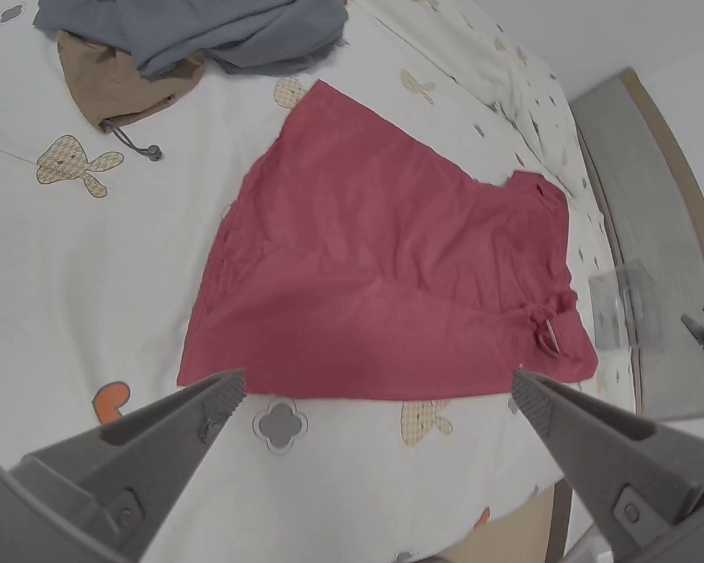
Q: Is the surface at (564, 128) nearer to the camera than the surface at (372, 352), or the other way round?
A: the surface at (372, 352)
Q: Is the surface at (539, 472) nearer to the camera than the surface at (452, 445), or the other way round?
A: the surface at (452, 445)
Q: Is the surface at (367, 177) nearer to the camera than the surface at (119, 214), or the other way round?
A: the surface at (119, 214)
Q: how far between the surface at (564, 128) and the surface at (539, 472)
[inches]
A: approx. 38 inches
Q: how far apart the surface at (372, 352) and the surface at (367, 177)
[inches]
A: approx. 8 inches
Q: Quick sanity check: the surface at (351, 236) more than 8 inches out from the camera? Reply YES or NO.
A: YES
